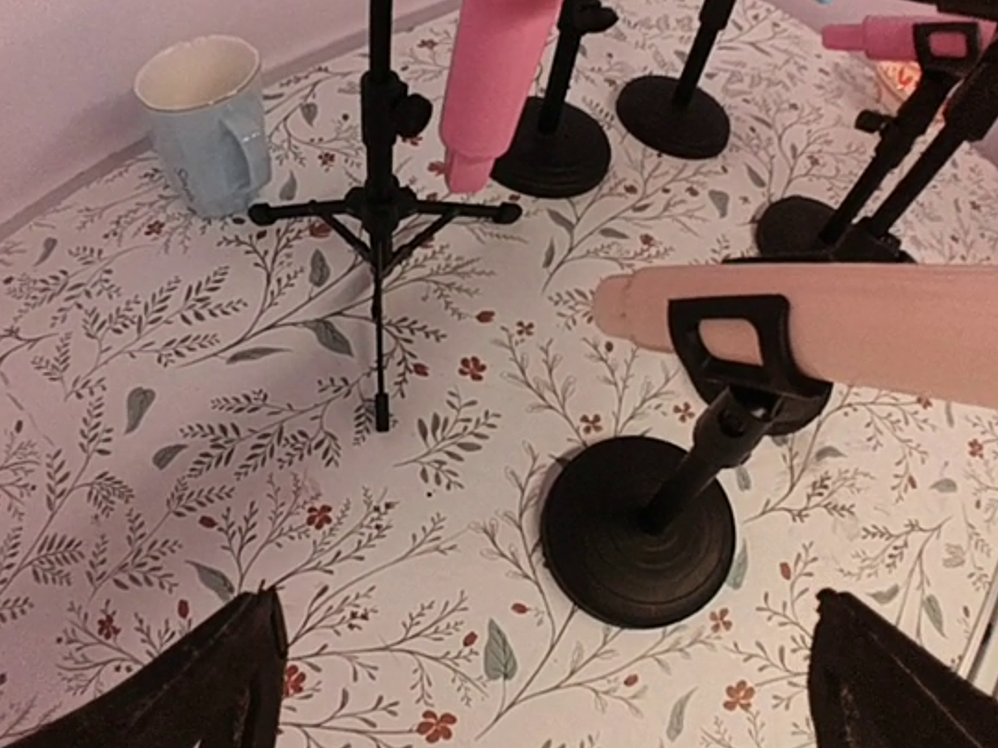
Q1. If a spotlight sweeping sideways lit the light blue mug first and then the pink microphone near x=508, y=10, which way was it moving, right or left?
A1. right

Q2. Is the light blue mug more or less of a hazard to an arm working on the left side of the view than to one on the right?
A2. more

